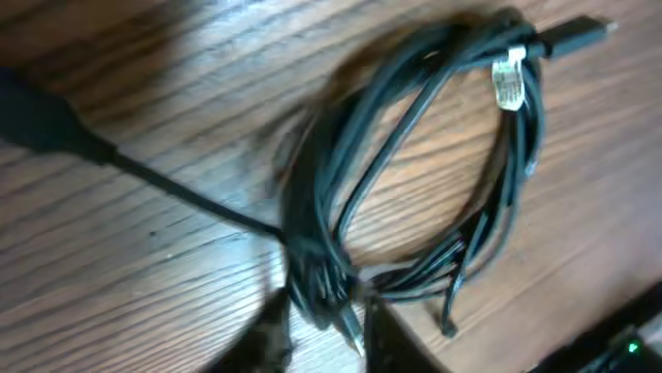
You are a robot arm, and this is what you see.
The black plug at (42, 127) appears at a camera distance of 8.7 cm.
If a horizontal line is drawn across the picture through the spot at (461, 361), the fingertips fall above it.
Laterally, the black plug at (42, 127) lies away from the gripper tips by 7.5 cm to the left.
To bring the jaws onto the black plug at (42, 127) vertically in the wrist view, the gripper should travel 4.8 cm up.
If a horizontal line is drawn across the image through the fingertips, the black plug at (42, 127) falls above it.
